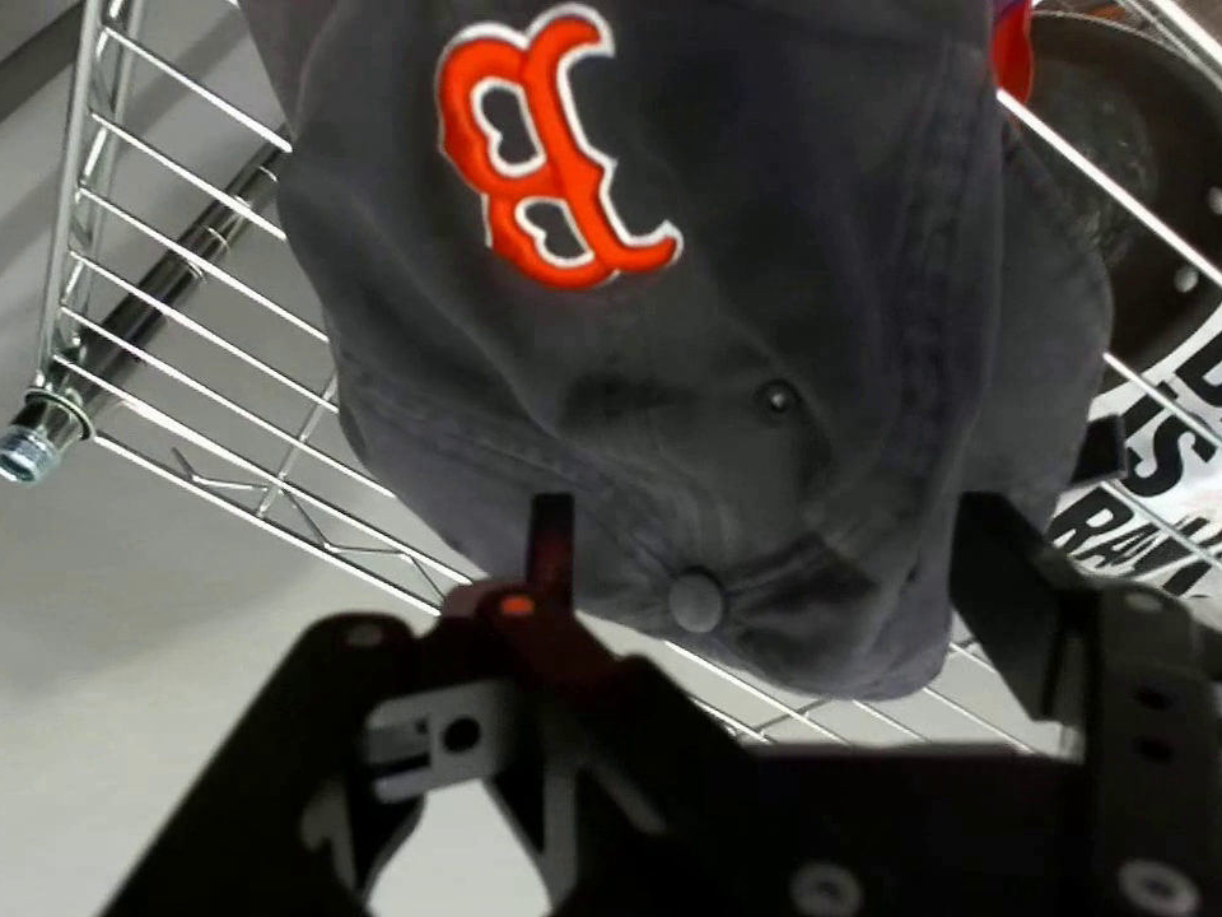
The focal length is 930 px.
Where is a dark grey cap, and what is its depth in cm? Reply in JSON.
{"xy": [647, 382], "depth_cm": 19.1}
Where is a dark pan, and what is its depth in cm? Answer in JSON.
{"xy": [1184, 157], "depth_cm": 48.0}
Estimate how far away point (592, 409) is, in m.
0.197
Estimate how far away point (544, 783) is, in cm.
10.4
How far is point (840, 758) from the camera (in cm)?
9.7
